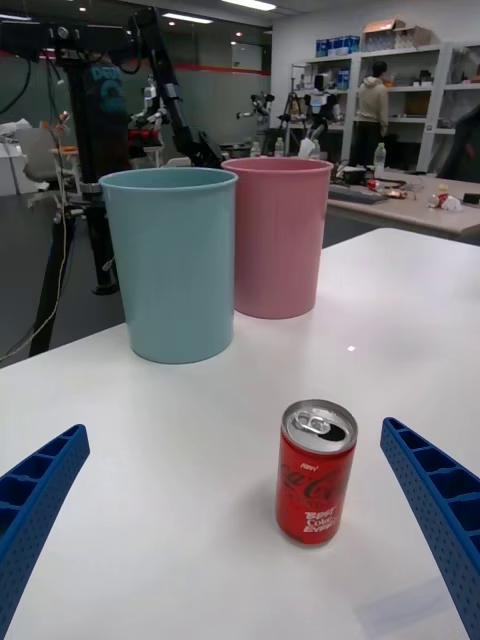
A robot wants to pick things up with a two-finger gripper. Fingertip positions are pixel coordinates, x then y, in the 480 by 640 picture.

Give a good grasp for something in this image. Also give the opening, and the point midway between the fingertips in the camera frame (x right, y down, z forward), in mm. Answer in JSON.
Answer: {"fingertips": [[264, 445], [368, 466]], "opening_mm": 74, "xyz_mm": [56, 96, 282]}

